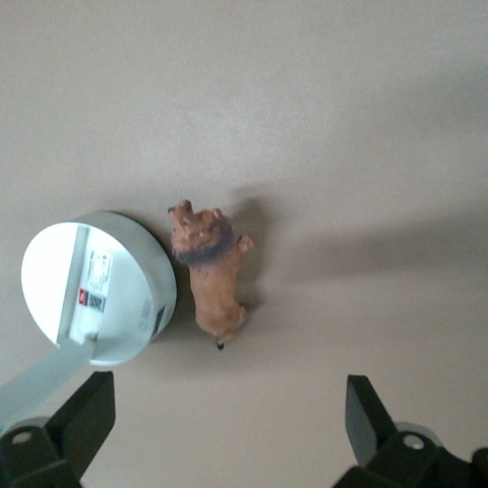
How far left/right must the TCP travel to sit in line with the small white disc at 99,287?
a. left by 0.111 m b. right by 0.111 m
a
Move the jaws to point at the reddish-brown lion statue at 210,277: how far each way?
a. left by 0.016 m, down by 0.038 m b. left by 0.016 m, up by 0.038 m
b
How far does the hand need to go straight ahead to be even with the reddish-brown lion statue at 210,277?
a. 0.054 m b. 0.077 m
b
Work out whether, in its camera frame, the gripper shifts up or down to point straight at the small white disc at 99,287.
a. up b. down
a
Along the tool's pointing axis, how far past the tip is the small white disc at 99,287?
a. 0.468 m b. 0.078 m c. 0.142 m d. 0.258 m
c
